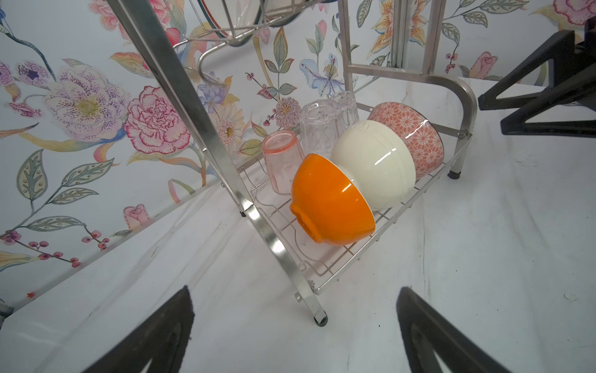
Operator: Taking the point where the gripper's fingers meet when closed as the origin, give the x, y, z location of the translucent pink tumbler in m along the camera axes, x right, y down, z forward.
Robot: [-0.017, -0.095, 0.217]
